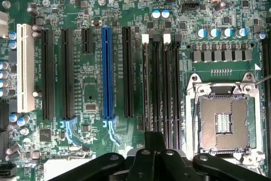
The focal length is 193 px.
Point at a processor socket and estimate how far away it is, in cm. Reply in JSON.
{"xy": [224, 122], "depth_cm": 19.5}
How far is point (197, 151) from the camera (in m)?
0.193
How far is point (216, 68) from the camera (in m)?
0.198
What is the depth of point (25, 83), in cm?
18.4
